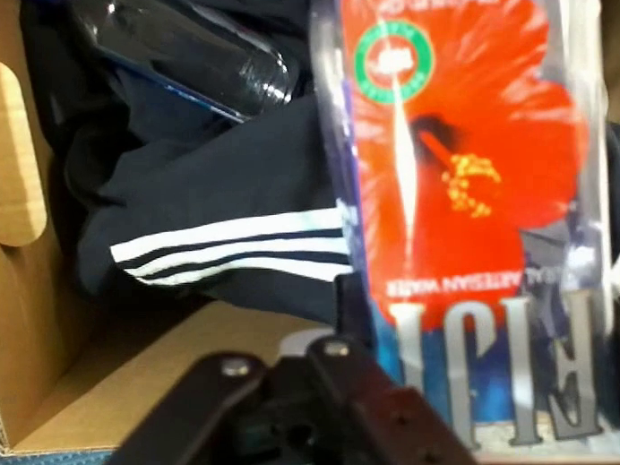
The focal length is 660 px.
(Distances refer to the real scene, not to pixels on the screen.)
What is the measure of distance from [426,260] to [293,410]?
4.1cm

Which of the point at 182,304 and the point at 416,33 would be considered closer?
the point at 416,33

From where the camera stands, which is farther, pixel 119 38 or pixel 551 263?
pixel 119 38

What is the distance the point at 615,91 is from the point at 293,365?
0.332 m

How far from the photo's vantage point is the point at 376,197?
5.29 inches

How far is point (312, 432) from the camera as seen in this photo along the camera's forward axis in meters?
0.117

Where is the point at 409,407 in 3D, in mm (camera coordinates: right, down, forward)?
(15, 27, 98)

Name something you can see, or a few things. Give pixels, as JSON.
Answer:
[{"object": "clear bottle", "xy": [463, 156]}]

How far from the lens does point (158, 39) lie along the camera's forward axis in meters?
0.439

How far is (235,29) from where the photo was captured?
1.436 ft

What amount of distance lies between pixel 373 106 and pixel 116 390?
34.9cm

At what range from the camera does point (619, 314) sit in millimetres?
138

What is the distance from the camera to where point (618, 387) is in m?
0.131

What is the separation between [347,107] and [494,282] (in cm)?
4.7

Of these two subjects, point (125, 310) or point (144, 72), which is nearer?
point (144, 72)

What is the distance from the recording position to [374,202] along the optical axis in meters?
0.135

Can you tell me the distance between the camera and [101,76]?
1.470ft

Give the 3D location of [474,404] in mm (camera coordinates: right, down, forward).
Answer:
(35, 36, 136)
